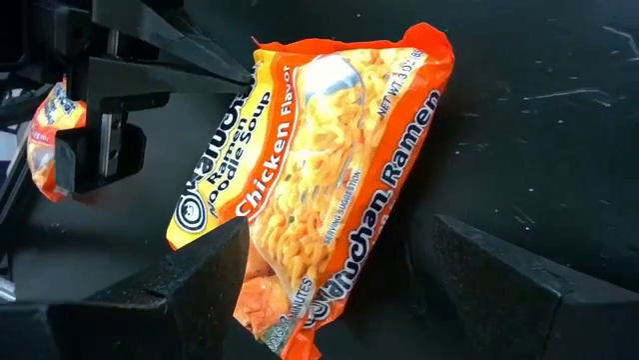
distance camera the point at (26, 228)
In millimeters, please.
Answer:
459 millimeters
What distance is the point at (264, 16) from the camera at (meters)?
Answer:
0.238 meters
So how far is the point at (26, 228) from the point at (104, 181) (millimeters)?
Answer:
384 millimeters
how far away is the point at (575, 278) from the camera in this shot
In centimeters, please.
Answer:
6.6 centimeters
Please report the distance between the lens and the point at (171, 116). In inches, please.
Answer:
11.4 inches
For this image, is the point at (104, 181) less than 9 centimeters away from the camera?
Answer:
no
